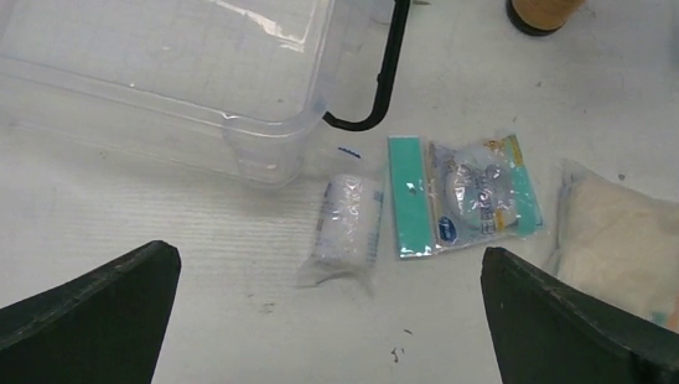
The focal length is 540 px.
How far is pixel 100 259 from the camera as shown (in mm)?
315

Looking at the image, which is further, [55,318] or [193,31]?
[193,31]

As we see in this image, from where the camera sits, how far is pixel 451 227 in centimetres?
33.3

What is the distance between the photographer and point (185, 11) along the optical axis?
1.155 feet

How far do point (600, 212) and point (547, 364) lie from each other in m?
0.270

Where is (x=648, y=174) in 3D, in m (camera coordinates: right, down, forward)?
(0.219, -0.013, 0.374)

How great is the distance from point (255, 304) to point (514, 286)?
226 mm

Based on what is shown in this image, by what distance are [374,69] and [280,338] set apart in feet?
0.605

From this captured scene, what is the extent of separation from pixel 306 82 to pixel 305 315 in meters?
0.149

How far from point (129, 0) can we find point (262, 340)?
0.764ft

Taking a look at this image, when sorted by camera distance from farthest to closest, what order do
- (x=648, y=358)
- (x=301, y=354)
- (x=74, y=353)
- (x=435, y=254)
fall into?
(x=435, y=254)
(x=301, y=354)
(x=74, y=353)
(x=648, y=358)

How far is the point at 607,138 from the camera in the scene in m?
0.375

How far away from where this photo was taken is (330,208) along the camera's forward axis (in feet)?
1.031

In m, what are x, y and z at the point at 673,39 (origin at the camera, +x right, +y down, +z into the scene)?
(0.252, -0.115, 0.398)

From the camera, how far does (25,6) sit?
33.9 centimetres

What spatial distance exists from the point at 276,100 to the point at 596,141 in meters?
0.224

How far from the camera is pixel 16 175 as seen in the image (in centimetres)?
31.8

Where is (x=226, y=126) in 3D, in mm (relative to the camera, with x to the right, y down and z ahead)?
(-47, -27, 222)

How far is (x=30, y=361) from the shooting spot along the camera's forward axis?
0.082 metres

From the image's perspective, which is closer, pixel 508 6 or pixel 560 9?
pixel 560 9

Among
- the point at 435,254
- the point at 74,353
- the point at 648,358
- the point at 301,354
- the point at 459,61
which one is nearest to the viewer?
the point at 648,358

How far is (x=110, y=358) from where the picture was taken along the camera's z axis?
0.360 feet

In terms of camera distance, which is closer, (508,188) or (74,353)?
(74,353)
